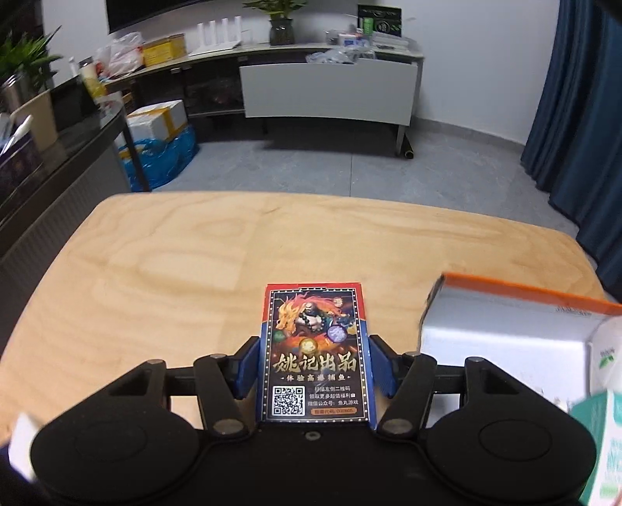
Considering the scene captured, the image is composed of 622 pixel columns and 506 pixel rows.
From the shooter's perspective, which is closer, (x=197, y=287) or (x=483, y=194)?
(x=197, y=287)

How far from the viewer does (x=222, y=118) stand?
4.240ft

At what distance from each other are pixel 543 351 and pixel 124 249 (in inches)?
13.99

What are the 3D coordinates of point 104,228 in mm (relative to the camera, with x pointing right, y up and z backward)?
(-223, 47, -250)

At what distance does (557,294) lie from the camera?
130 millimetres

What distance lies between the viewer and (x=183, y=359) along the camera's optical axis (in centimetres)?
16.3

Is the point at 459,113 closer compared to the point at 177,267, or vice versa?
the point at 177,267

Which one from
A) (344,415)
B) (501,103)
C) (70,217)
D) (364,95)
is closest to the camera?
(344,415)

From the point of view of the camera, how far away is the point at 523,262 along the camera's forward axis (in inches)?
8.45

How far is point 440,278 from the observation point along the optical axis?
0.147 m

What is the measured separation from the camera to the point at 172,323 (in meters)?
0.179

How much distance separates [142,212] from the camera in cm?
26.3

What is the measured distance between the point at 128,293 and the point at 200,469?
19.9 cm

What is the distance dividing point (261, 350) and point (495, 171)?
1.437 metres

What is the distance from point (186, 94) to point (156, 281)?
3.933ft

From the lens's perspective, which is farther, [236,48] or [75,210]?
[236,48]

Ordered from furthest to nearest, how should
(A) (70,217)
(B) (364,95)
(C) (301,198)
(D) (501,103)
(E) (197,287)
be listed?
1. (D) (501,103)
2. (B) (364,95)
3. (A) (70,217)
4. (C) (301,198)
5. (E) (197,287)

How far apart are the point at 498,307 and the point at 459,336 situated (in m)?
0.033

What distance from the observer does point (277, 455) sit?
0.048m

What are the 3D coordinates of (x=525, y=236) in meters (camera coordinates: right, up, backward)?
(0.218, 0.037, -0.238)

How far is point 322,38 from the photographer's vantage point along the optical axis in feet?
3.448

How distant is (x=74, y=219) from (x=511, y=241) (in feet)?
1.967

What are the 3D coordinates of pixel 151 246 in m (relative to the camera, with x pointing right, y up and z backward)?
(-0.143, 0.023, -0.228)
